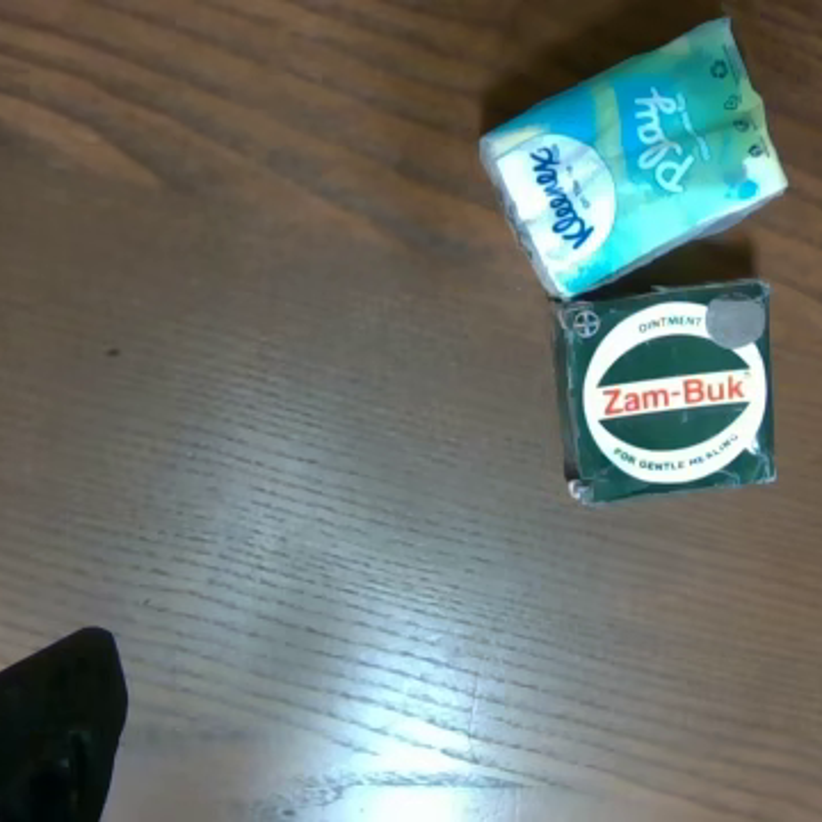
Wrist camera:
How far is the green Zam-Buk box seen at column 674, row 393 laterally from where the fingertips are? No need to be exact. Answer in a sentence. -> The left-right offset of the green Zam-Buk box seen at column 674, row 393 with respect to the end effector is 6 cm to the right.
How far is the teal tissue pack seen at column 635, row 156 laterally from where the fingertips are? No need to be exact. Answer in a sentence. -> The left-right offset of the teal tissue pack seen at column 635, row 156 with respect to the end effector is 4 cm to the right.
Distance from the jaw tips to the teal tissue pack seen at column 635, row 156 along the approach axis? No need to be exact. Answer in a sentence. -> The axial distance from the jaws to the teal tissue pack seen at column 635, row 156 is 14 cm.
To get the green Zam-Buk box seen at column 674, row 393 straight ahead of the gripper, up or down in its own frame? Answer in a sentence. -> In the end effector's frame, pointing straight at the green Zam-Buk box seen at column 674, row 393 requires the gripper to move down.
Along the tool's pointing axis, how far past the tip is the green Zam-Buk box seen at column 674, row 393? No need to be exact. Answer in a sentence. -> To be level with the green Zam-Buk box seen at column 674, row 393, the gripper must still advance 13 cm.
